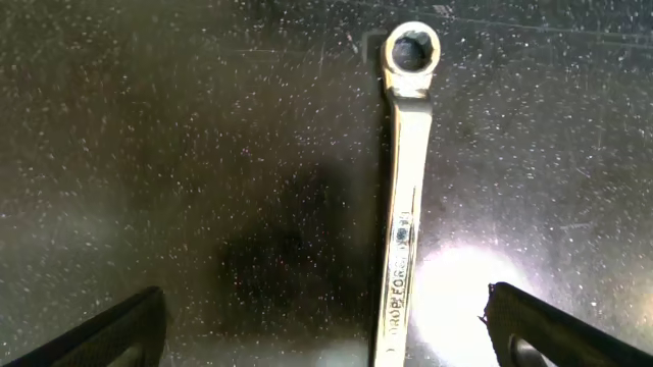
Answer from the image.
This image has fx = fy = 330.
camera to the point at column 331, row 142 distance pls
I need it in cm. 13.5 centimeters, roughly.
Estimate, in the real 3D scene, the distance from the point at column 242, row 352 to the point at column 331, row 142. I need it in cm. My estimate is 9.2 centimeters.
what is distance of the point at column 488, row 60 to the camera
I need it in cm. Maybe 13.7 centimeters.
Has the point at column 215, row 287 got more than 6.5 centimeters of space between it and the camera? yes
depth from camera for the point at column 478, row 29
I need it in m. About 0.137 meters from the camera.
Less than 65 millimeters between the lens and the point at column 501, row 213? no
